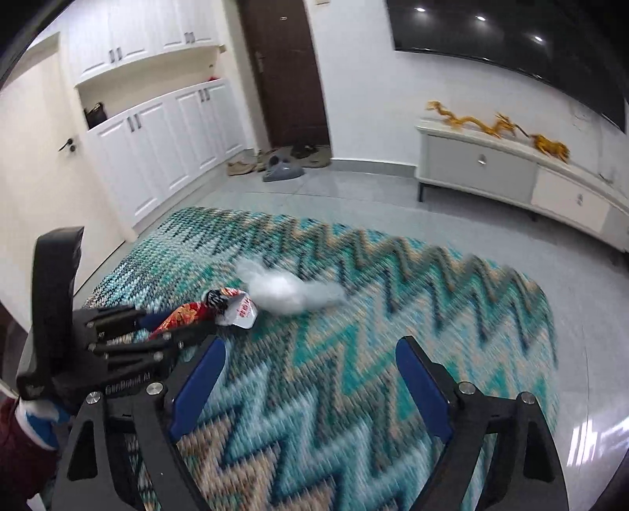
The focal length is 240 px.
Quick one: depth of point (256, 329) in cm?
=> Approximately 19.7 centimetres.
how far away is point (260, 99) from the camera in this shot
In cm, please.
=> It's roughly 197.0 centimetres from the lens.
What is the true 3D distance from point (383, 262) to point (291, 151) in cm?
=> Straight line: 210.0 centimetres.
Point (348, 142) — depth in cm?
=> 141.5 centimetres or so.
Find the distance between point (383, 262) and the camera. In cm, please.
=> About 22.4 centimetres.
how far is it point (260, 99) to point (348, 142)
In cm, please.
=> approx 132.0 centimetres
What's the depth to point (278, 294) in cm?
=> 18.2 centimetres.
